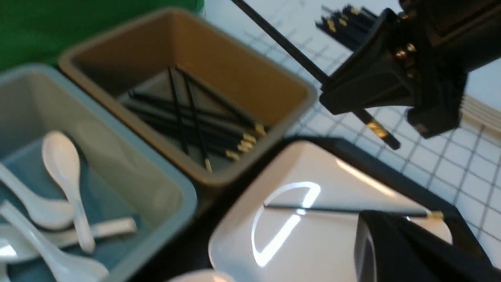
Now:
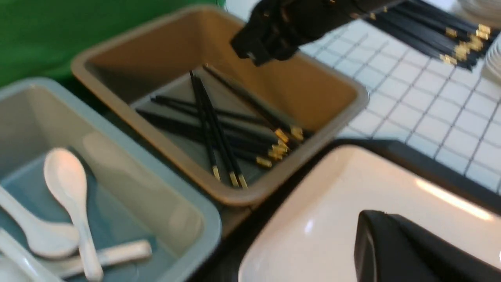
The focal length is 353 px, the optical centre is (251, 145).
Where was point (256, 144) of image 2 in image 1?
[226, 138]
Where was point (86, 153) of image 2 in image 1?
[79, 139]
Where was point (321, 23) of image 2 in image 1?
moved
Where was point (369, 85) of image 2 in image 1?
hidden
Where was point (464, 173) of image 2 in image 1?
[401, 171]
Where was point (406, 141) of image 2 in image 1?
[354, 141]
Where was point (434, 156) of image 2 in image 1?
[377, 156]
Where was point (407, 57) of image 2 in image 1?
hidden
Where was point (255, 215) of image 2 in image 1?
[225, 196]
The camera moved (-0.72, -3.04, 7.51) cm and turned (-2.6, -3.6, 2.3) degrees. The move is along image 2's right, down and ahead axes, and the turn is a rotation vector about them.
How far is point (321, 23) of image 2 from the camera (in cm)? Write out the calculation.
Same point in image 1: it moved, so can't triangulate
Depth: about 28.0 cm
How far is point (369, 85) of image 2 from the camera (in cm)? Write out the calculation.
Same point in image 1: hidden, so can't triangulate
Depth: about 54.9 cm
